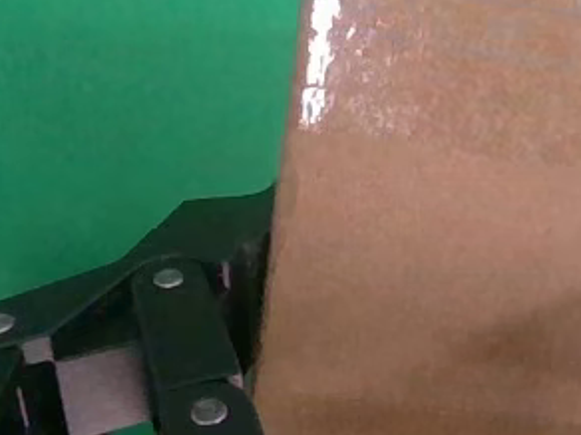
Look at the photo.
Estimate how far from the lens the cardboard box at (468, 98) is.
12.3 cm.
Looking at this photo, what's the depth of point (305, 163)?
12.4 cm.
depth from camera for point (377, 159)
12.4 cm.
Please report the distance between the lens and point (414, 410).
12.6 cm.
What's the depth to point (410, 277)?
12.5 cm.
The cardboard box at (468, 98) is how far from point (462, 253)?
2.2 cm.
